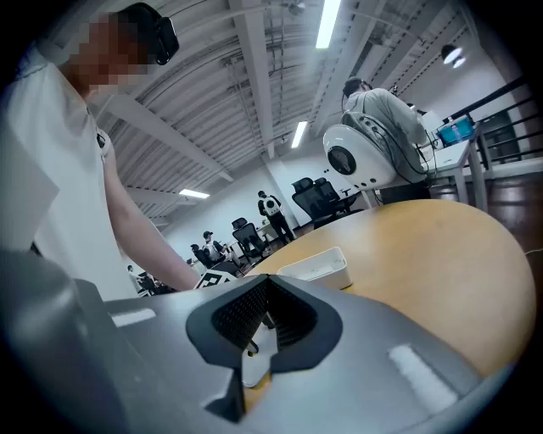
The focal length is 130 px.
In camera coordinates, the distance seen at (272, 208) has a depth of 2.778 meters.
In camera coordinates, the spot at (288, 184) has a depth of 4.151 meters.
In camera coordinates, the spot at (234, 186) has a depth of 4.222 meters.
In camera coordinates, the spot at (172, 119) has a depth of 1.330 meters.
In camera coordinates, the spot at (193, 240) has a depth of 4.108 meters.
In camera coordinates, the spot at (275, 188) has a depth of 4.219 meters.
